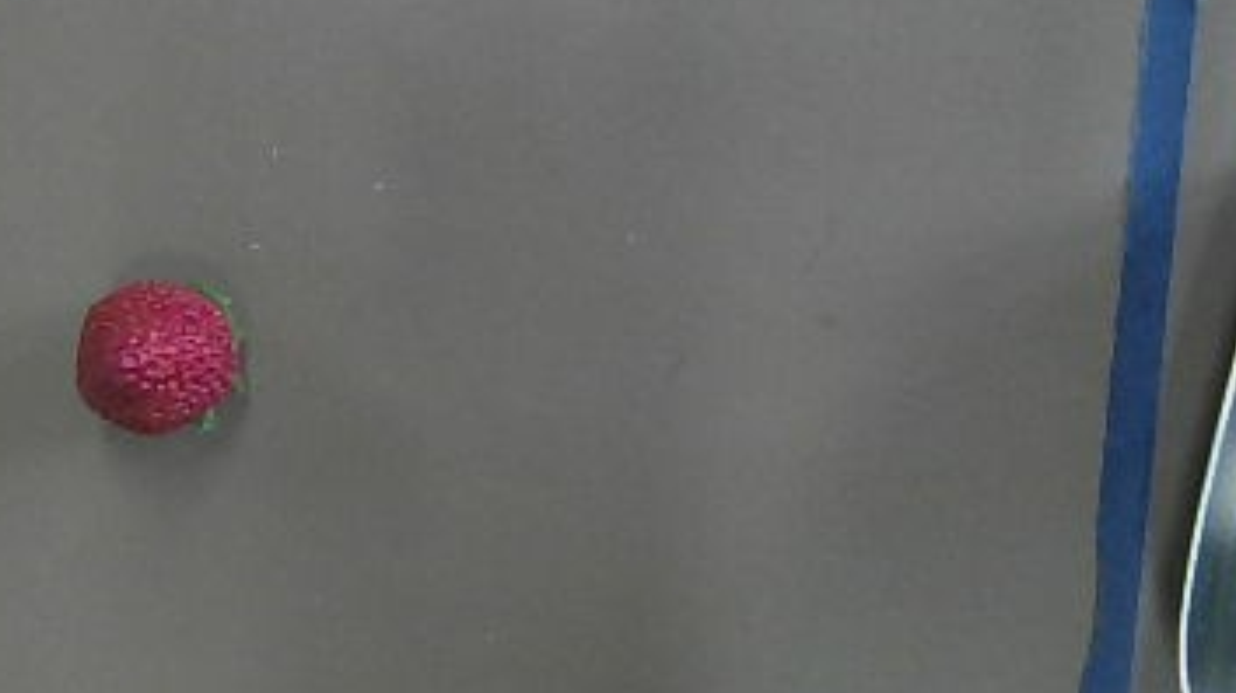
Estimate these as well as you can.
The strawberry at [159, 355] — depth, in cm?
approximately 32 cm
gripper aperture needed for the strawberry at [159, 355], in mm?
approximately 31 mm
